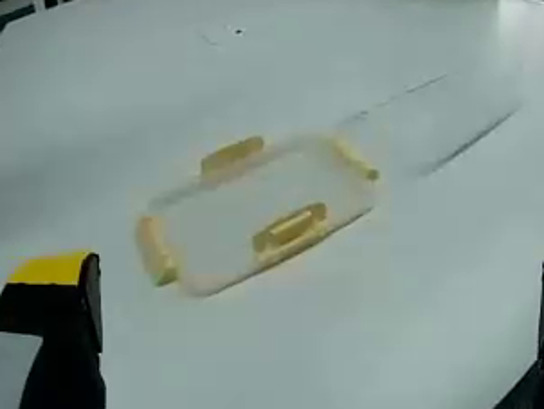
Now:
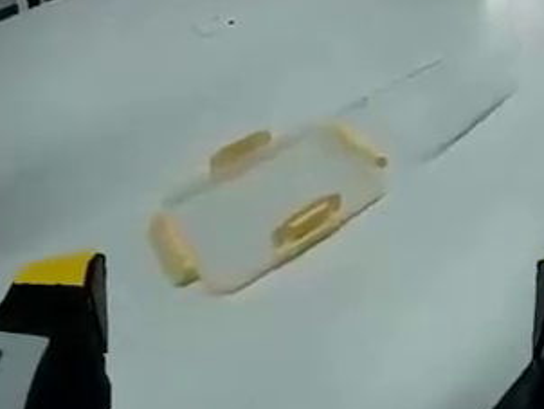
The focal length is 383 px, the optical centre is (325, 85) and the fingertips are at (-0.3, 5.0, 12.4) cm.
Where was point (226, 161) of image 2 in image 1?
[216, 165]
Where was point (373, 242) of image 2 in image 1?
[358, 254]
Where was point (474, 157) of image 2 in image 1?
[472, 174]
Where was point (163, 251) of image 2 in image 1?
[146, 250]
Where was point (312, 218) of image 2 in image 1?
[295, 226]
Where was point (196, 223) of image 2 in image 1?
[181, 225]
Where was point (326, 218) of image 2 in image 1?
[311, 227]
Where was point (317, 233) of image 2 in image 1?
[302, 241]
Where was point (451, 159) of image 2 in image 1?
[447, 174]
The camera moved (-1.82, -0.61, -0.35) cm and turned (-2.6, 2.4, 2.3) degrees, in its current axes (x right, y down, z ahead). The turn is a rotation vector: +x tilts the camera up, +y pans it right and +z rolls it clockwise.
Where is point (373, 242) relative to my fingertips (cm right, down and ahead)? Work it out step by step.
Match in image 1: (358, 254)
Lens distortion: noticeable, but triangulation still works here
Corrected for the turn = (358, 254) rotated by (2.6, -2.4, -2.3) degrees = (348, 232)
Disparity in x = 348 - 373 = -25 px
Pixels from centre = 348 - 325 = 23 px
Depth = (focal length * move right - pixels from centre * move ahead) / disparity = (383 * (-1.82) - 23 * (-0.35)) / (-25) = (-697.06 - (-8.05)) / (-25) = -689.01 / (-25) = 27.6 cm
Right of the camera ≈ 3.7 cm
Down from the camera ≈ 12.1 cm
Offset = (right, down, depth) - fingertips = (3.7, 12.1, 27.6) - (-0.3, 5.0, 12.4) = (4.0, 7.1, 15.2) cm
Would the fingertips close on that exact spot? no
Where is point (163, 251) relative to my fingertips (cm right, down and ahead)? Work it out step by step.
Match in image 1: (146, 250)
Lens distortion: too large to triangulate
Depth by eye ≈ 25.8 cm
Right of the camera ≈ -12.6 cm
Down from the camera ≈ 12.9 cm
Offset = (right, down, depth) - fingertips = (-12.6, 12.9, 25.8) - (-0.3, 5.0, 12.4) = (-12.3, 7.9, 13.4) cm
Would the fingertips close on that exact spot? no
